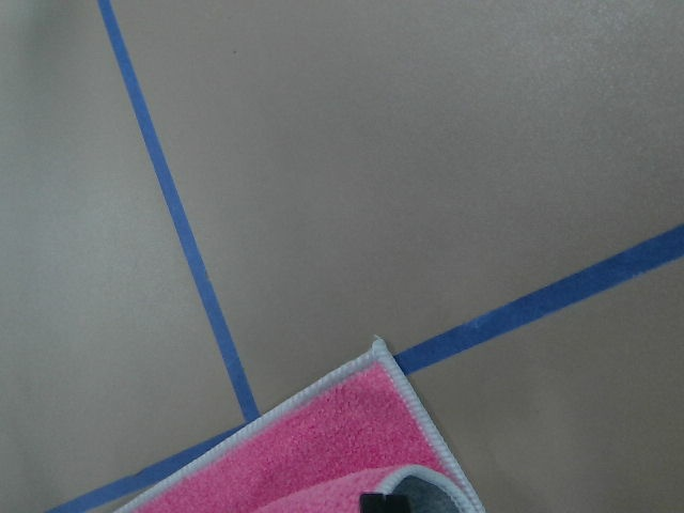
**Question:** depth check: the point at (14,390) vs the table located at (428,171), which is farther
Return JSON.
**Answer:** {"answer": "point at (14,390)"}

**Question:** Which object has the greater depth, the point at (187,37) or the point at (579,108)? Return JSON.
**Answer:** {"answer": "point at (187,37)"}

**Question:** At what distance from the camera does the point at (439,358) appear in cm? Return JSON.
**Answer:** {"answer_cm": 21.1}

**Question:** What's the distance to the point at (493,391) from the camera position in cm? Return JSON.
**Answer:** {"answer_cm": 20.0}

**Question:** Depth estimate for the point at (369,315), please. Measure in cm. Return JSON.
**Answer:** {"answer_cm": 22.7}

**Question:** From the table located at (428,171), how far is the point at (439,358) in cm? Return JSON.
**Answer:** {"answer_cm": 8.1}

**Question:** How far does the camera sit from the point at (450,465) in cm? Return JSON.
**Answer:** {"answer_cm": 20.3}

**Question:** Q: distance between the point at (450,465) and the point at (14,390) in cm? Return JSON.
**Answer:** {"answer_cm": 31.5}

